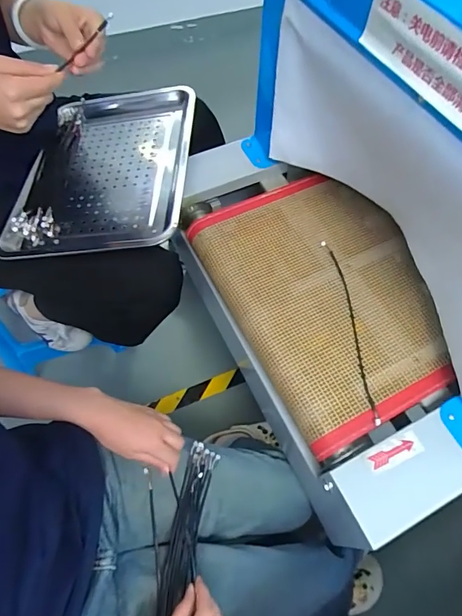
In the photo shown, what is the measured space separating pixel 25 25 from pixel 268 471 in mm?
767

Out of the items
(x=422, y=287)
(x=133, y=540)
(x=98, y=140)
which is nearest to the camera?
(x=133, y=540)

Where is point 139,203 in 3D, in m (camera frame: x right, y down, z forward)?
(-0.151, -0.173, 0.667)

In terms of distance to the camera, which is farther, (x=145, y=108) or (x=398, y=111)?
(x=145, y=108)

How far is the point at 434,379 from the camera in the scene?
52.7cm

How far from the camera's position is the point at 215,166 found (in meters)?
0.69

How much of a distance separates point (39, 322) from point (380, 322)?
2.452 ft

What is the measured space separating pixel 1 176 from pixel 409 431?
729mm

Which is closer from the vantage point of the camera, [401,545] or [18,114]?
[18,114]

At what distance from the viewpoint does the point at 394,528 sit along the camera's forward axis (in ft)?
1.45

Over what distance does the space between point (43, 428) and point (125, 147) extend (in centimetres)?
49.2

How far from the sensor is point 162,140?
73.0 cm

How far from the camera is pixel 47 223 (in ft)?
2.16

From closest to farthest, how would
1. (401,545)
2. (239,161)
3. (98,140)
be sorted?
(239,161), (98,140), (401,545)

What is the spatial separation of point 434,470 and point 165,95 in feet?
2.47

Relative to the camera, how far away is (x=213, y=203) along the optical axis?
2.336 ft

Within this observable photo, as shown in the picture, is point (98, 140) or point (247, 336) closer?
point (247, 336)

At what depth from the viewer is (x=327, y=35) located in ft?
1.47

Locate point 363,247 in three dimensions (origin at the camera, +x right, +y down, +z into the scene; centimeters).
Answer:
(20.6, -9.4, 63.1)

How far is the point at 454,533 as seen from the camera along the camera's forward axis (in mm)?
966

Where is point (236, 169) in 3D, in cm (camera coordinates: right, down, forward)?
(1.0, -23.5, 68.5)

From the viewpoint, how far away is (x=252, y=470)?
600 millimetres

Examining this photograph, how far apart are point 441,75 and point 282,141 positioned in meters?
0.33
